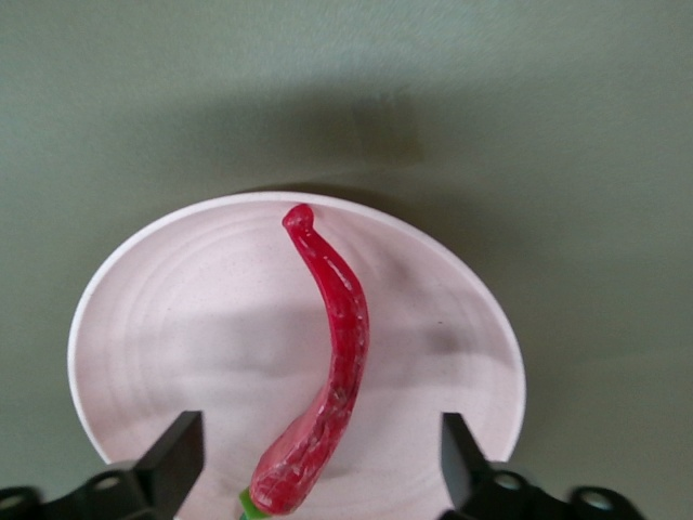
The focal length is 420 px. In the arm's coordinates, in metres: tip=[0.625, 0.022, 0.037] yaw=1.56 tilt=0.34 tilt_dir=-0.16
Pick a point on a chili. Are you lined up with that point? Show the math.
Chili: pixel (345, 371)
Going straight down, the gripper lands at: (326, 400)
Gap right in the picture ≈ 0.009 m
Gap up in the picture ≈ 0.014 m
Picture right, in the arm's axes = (cos(yaw), sin(yaw)) = (cos(1.56), sin(1.56)) = (0.011, 1.000)
Picture up, in the arm's axes = (-sin(yaw), cos(yaw)) = (-1.000, 0.011)
Move = gap right × picture right + gap up × picture up = 0.009 × (0.011, 1.000) + 0.014 × (-1.000, 0.011) = (-0.014, 0.009) m
Goal = tip + move = (0.625, 0.022) + (-0.014, 0.009) = (0.611, 0.031) m
Length of the move = √((-0.014)² + 0.009²) = 0.017 m
Lined up (within 0.02 m)? 0.017 < 0.02, so yes
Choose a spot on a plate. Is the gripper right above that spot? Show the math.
Plate: pixel (164, 326)
Going straight down, the gripper lands at: (326, 400)
Gap right in the picture ≈ -0.076 m
Gap up in the picture ≈ 0.021 m
Picture right, in the arm's axes = (cos(yaw), sin(yaw)) = (cos(1.56), sin(1.56)) = (0.011, 1.000)
Picture up, in the arm's axes = (-sin(yaw), cos(yaw)) = (-1.000, 0.011)
Move = gap right × picture right + gap up × picture up = -0.076 × (0.011, 1.000) + 0.021 × (-1.000, 0.011) = (-0.022, -0.076) m
Goal = tip + move = (0.625, 0.022) + (-0.022, -0.076) = (0.603, -0.054) m
Length of the move = √((-0.022)² + (-0.076)²) = 0.079 m
Lined up (within 0.02 m)? 0.079 ≥ 0.02, so no
